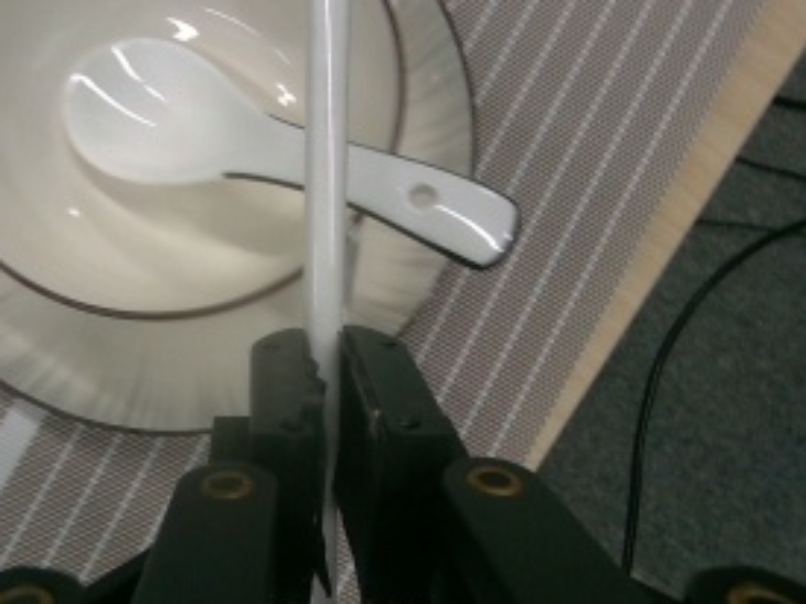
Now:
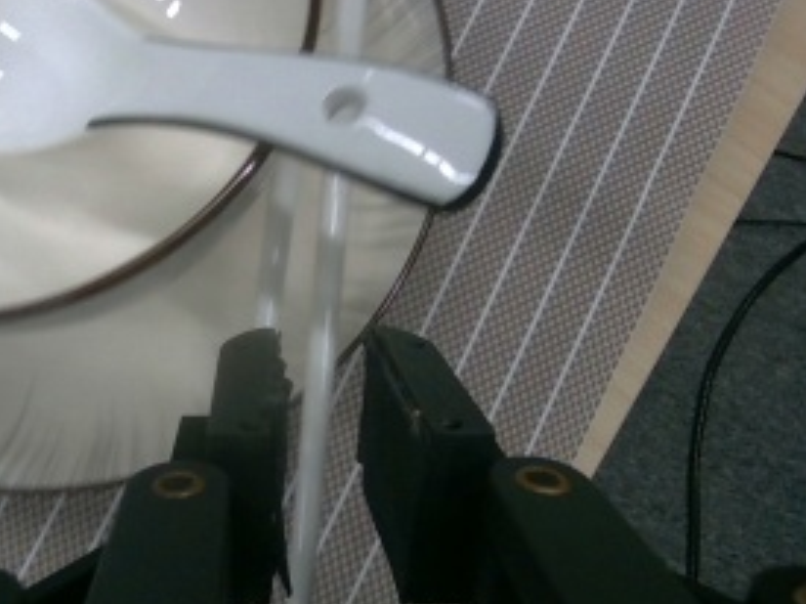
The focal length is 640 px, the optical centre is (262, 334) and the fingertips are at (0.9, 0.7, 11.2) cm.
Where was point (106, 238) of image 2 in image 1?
[211, 248]
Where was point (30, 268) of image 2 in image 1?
[151, 265]
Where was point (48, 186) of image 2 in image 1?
[165, 204]
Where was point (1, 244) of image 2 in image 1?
[131, 247]
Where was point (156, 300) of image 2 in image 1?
[256, 308]
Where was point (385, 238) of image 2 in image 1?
[419, 259]
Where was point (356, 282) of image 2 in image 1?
[393, 290]
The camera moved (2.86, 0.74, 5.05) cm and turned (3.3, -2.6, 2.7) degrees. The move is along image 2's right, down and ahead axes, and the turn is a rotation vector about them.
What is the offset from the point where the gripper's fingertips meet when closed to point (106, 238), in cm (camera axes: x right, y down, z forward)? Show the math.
In image 1: (211, 248)
Lens distortion: small
Corrected for the turn = (211, 248) rotated by (-3.3, 2.6, -2.7) degrees = (237, 287)
Parallax in x = 237 - 106 = 131 px
Pixels from centre = 237 - 262 = -25 px
Depth = (focal length · move right - pixels from centre · move ahead) / parallax = (640 · 2.86 - (-25) · 5.05) / 131 = (1830.4 - (-126.25)) / 131 = 1956.65 / 131 = 14.9 cm
Right of the camera = (x - centre x) · depth / focal length = (106 - 262) · 14.9 / 640 = -3.6 cm
Down from the camera = (y - centre y) · depth / focal length = (238 - 334) · 14.9 / 640 = -2.2 cm
From the fingertips = (right, down, depth) - fingertips = (-3.6, -2.2, 14.9) - (0.9, 0.7, 11.2) = (-4.5, -2.9, 3.7) cm
Between the fingers? no
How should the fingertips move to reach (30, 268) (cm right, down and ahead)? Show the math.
In image 1: (151, 265)
Lens distortion: small
Corrected for the turn = (151, 265) rotated by (-3.3, 2.6, -2.7) degrees = (179, 307)
Parallax in x = 179 - 30 = 149 px
Pixels from centre = 179 - 262 = -83 px
Depth = (focal length · move right - pixels from centre · move ahead) / parallax = (640 · 2.86 - (-83) · 5.05) / 149 = (1830.4 - (-419.15)) / 149 = 2249.55 / 149 = 15.1 cm
Right of the camera = (x - centre x) · depth / focal length = (30 - 262) · 15.1 / 640 = -5.5 cm
Down from the camera = (y - centre y) · depth / focal length = (268 - 334) · 15.1 / 640 = -1.6 cm
From the fingertips = (right, down, depth) - fingertips = (-5.5, -1.6, 15.1) - (0.9, 0.7, 11.2) = (-6.4, -2.3, 3.9) cm
Between the fingers? no
